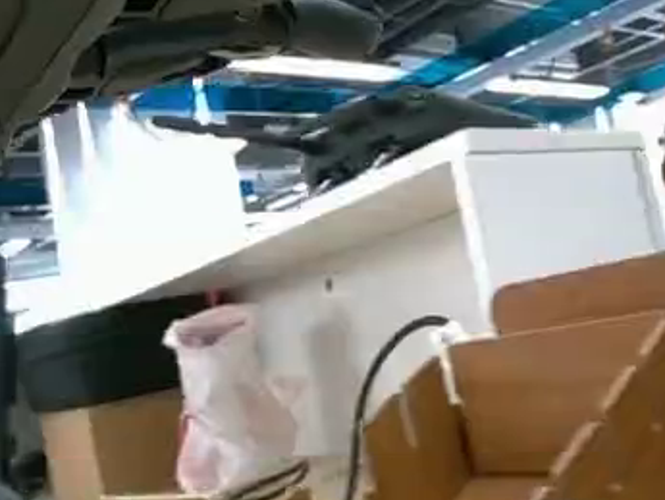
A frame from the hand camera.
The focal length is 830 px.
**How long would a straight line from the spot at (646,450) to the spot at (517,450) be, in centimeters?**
The distance is about 7.4 cm.

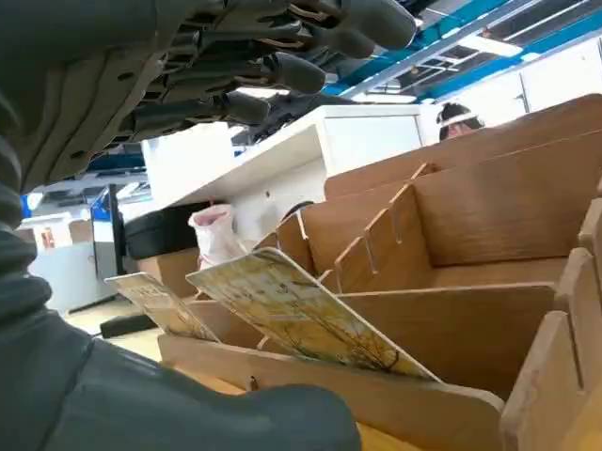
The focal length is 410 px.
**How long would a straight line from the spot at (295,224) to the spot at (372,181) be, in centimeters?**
The distance is about 5.7 cm.

